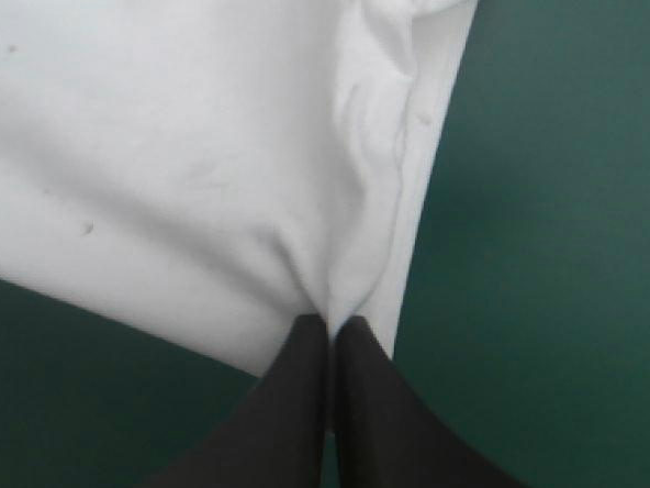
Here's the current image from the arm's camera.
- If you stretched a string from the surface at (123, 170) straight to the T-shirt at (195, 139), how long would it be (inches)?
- 0.9 in
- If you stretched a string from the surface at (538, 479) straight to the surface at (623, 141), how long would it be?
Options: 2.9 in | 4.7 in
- 4.7 in
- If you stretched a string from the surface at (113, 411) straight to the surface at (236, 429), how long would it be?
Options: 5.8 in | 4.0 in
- 5.8 in
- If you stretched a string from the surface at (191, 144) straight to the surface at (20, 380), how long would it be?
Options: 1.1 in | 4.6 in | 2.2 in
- 4.6 in
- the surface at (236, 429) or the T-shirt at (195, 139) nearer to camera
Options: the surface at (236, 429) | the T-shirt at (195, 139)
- the surface at (236, 429)
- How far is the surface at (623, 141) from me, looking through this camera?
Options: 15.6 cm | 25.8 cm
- 15.6 cm
